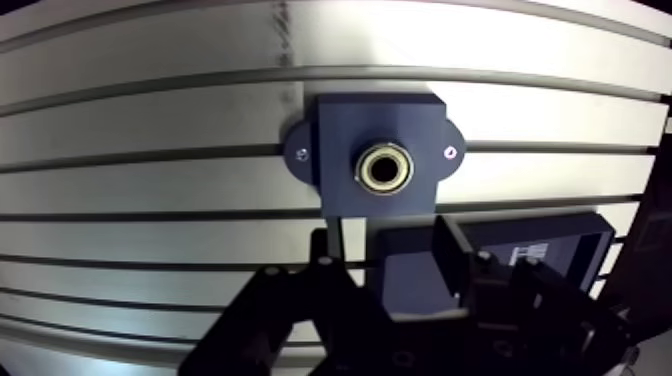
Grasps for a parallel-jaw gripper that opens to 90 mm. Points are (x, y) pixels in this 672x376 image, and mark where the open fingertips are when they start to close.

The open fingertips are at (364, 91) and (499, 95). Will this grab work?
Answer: No

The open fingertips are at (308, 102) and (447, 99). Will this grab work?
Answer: Yes

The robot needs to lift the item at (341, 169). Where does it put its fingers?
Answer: [[305, 152], [444, 150]]

